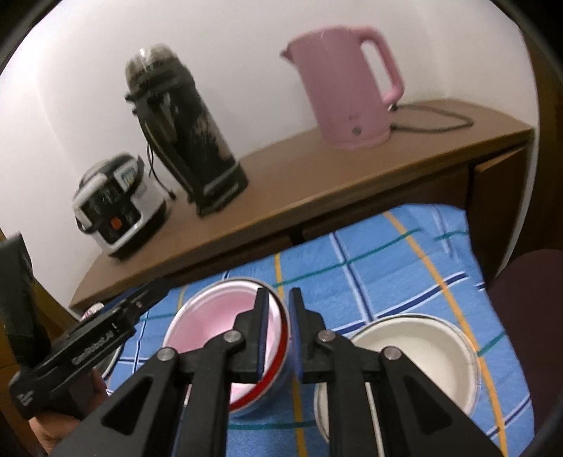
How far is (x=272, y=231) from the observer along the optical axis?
0.972ft

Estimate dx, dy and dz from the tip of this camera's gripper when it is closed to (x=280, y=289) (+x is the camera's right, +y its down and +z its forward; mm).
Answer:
(6, 19, 110)

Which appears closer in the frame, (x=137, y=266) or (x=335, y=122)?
(x=335, y=122)

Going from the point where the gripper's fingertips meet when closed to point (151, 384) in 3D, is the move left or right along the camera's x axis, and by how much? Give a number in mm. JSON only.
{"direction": "left", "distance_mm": 44}

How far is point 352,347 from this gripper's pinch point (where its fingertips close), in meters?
0.064

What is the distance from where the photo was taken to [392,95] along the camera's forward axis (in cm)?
28.7

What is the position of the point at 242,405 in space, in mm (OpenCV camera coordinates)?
(-20, 103, 105)

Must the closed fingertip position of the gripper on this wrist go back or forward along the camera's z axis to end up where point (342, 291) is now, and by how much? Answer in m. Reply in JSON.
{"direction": "forward", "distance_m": 0.076}

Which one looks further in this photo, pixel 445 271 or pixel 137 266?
pixel 137 266

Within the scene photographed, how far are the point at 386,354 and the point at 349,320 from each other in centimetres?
12.4

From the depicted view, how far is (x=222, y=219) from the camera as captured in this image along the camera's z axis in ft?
1.097

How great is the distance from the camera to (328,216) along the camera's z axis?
292 mm

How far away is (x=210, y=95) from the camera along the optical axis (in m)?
0.491

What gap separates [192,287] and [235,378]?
270 mm

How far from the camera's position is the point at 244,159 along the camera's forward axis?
1.892 ft

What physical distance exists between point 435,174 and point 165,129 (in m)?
0.424

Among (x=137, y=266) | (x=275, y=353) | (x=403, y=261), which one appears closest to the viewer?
(x=275, y=353)

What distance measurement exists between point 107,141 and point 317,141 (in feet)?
2.249

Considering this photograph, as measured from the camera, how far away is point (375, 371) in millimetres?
61

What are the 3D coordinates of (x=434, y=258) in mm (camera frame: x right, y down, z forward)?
(164, 18, 178)

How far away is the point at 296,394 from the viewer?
148 millimetres

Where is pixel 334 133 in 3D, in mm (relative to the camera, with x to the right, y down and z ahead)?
(105, -190, 337)

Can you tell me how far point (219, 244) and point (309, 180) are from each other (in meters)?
0.164

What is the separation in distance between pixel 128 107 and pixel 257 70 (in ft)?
1.364

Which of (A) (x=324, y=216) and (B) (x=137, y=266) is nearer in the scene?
(A) (x=324, y=216)

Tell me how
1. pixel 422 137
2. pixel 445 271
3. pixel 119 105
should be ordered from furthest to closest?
pixel 119 105 > pixel 422 137 > pixel 445 271

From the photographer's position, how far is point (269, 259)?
29.1 cm
